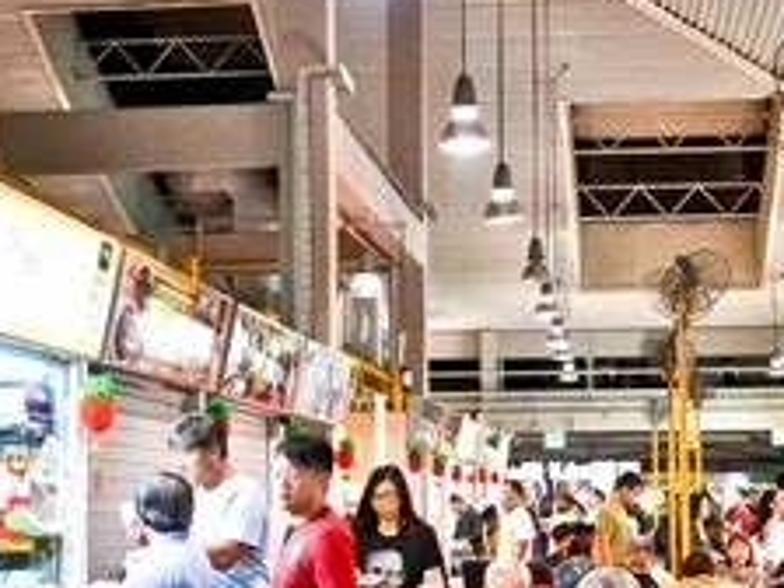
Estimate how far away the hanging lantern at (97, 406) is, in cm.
861.7
